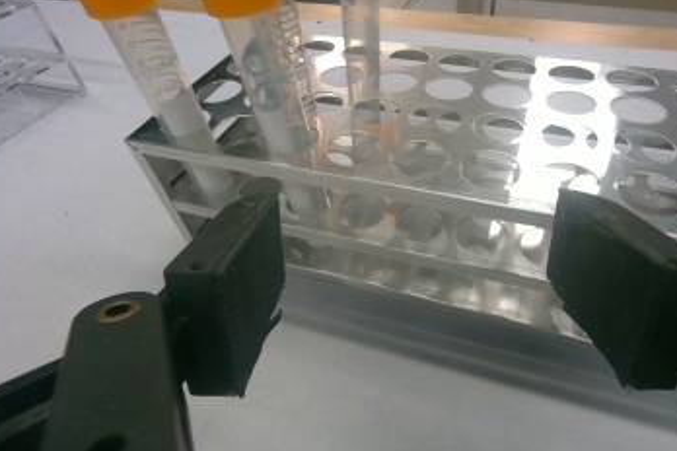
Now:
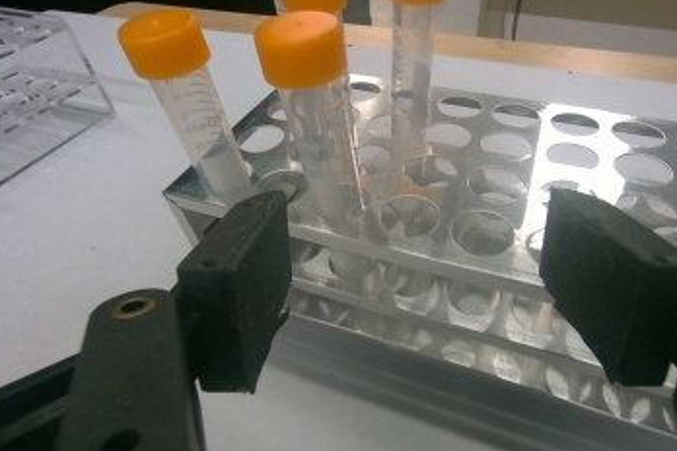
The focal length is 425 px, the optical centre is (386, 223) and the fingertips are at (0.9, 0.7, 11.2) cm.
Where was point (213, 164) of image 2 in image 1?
[171, 110]
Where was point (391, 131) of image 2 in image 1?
[348, 82]
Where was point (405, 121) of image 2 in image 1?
[362, 74]
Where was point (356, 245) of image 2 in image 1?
[307, 175]
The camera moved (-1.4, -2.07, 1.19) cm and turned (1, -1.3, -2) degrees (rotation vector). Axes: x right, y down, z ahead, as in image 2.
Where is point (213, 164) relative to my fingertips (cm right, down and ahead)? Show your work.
Same point in image 1: (171, 110)
Lens distortion: small
Corrected for the turn = (171, 110) rotated by (-1, 1.3, 2) degrees = (188, 112)
Shift in y = 112 − 164 = -52 px
Pixels from centre = 112 − 223 = -111 px
Depth = (focal length × move down − pixels from centre × move ahead) / shift = (425 × (-2.07) − (-111) × 1.19) / (-52) = (-879.75 − (-132.09)) / (-52) = -747.66 / (-52) = 14.4 cm
Right of the camera = (x − centre x) × depth / focal length = (213 − 386) × 14.4 / 425 = -5.9 cm
Down from the camera = (y − centre y) × depth / focal length = (164 − 223) × 14.4 / 425 = -2.0 cm
From the fingertips = (right, down, depth) − fingertips = (-5.9, -2.0, 14.4) − (0.9, 0.7, 11.2) = (-6.8, -2.7, 3.2) cm
Would closing now pinch that exact spot? no
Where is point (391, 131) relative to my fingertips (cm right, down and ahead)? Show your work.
Same point in image 1: (348, 82)
Lens distortion: small
Corrected for the turn = (348, 82) rotated by (-1, 1.3, 2) degrees = (363, 89)
Shift in y = 89 − 131 = -42 px
Pixels from centre = 89 − 223 = -134 px
Depth = (focal length × move down − pixels from centre × move ahead) / shift = (425 × (-2.07) − (-134) × 1.19) / (-42) = (-879.75 − (-159.46)) / (-42) = -720.29 / (-42) = 17.1 cm
Right of the camera = (x − centre x) × depth / focal length = (391 − 386) × 17.1 / 425 = 0.2 cm
Down from the camera = (y − centre y) × depth / focal length = (131 − 223) × 17.1 / 425 = -3.7 cm
From the fingertips = (right, down, depth) − fingertips = (0.2, -3.7, 17.1) − (0.9, 0.7, 11.2) = (-0.7, -4.4, 5.9) cm
Would closing now pinch that exact spot? no
